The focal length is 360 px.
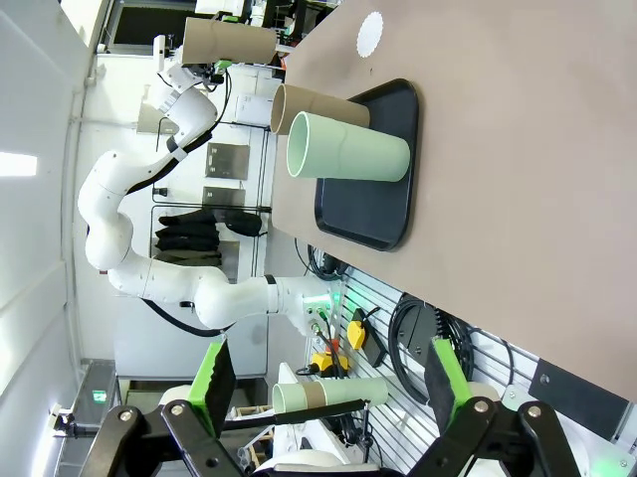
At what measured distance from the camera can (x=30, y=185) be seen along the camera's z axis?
246.1 centimetres

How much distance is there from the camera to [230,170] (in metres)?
4.263

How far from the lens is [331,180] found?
0.741m

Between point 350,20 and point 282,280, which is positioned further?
point 282,280

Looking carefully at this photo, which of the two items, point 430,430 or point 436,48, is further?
point 430,430

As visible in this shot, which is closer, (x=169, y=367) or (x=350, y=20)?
(x=350, y=20)

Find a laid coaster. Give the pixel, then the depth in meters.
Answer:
(368, 34), 0.603 meters

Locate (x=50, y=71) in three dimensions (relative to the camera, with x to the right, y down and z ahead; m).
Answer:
(-2.526, -1.664, 2.408)

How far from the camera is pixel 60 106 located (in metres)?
2.855

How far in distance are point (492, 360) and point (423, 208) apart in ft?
0.892

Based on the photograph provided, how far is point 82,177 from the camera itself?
3605 millimetres

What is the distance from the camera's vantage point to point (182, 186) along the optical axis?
406.2 cm

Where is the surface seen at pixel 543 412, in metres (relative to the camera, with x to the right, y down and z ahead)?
(0.068, 0.050, 0.086)

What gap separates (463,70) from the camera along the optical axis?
38.6 cm

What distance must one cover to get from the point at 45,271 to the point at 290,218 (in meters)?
3.294

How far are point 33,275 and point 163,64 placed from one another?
3.174 m

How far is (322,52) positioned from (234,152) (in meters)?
3.655

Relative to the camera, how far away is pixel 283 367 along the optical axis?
1.289 metres
